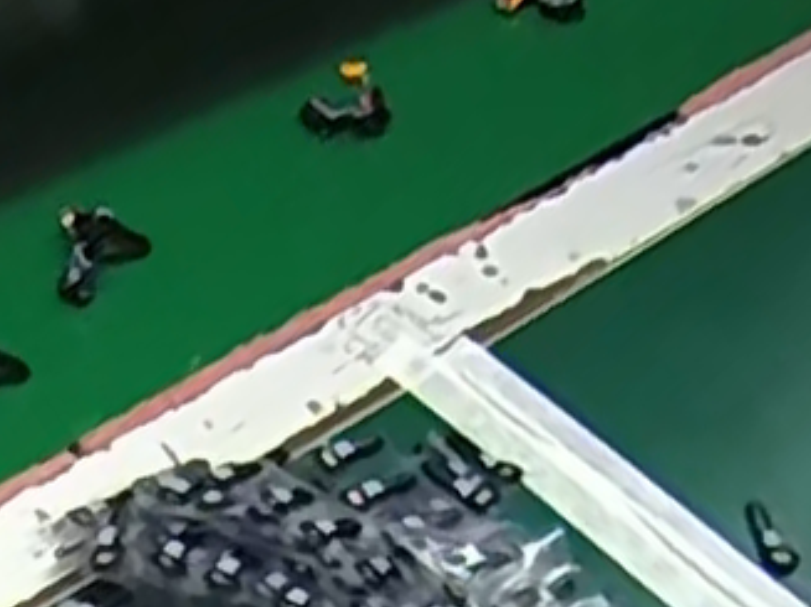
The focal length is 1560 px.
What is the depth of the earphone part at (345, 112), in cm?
60.5
